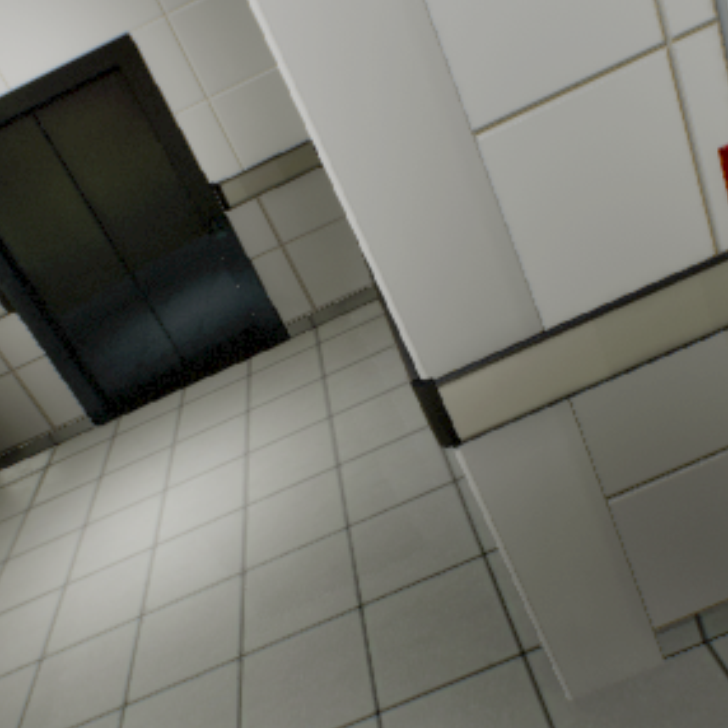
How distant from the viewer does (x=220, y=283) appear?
216 inches

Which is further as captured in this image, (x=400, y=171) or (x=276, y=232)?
(x=276, y=232)

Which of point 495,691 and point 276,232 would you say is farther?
point 276,232

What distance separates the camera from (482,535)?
10.2ft

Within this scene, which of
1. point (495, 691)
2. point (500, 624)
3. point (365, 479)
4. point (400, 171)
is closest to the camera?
point (400, 171)

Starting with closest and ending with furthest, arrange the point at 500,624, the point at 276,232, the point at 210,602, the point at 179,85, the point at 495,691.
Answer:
1. the point at 495,691
2. the point at 500,624
3. the point at 210,602
4. the point at 179,85
5. the point at 276,232

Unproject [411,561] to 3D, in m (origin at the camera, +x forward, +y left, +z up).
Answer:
(3.14, -0.18, -0.77)

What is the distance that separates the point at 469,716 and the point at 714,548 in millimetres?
877

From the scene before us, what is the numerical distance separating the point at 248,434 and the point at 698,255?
3.19 meters

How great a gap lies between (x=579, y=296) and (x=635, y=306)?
4.8 inches

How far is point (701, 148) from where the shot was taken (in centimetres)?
174

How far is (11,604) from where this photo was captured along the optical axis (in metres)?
4.11

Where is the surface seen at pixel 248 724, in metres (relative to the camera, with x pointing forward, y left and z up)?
(2.78, 0.40, -1.24)

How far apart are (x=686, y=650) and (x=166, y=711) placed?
1.84 metres

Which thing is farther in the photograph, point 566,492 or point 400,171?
point 566,492

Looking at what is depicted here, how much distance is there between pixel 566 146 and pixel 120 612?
116 inches

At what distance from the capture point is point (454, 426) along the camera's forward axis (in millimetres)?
1889

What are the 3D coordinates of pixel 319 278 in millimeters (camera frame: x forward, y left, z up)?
(5431, 297, 561)

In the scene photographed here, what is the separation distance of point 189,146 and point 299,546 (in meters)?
2.68

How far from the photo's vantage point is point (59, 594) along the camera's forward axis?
13.1ft

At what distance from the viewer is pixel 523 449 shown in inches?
77.4

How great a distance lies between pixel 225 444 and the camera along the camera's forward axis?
4639 millimetres

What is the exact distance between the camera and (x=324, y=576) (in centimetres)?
328
